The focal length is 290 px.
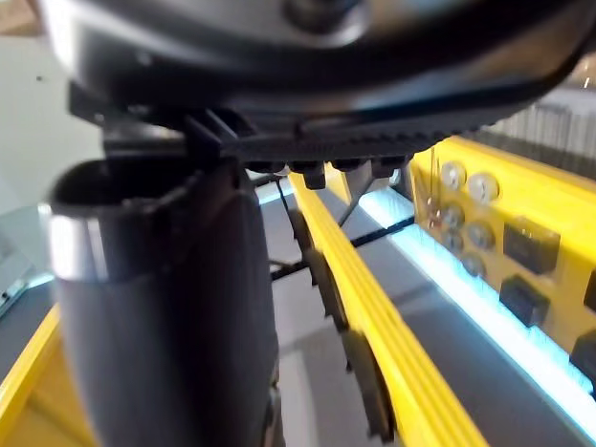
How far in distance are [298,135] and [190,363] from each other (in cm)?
4.7

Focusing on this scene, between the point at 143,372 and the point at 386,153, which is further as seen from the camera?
the point at 386,153

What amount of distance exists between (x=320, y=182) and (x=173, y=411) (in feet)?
0.343

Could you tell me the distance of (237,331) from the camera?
0.061 metres

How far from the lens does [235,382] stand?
0.062 metres

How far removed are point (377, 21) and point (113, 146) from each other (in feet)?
0.155

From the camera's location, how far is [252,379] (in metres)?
0.068

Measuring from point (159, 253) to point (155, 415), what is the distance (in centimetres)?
2.9

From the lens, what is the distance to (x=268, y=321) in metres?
0.077

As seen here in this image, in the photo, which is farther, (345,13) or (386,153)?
(386,153)

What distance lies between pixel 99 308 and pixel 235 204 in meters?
0.030

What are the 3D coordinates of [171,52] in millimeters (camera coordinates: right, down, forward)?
(-18, -25, 42)

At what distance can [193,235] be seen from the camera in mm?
50

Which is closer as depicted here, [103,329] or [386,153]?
[103,329]

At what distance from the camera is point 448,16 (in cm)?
4.0

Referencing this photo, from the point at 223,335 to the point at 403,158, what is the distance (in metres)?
0.078

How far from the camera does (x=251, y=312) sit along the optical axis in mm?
67

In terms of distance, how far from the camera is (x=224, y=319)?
0.187 ft

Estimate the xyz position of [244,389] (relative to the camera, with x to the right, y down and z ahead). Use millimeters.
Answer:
(-12, 38, 65)

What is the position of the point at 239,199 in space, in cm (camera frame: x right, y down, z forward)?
(-1.3, -0.5, 6.4)

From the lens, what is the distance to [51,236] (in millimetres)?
43
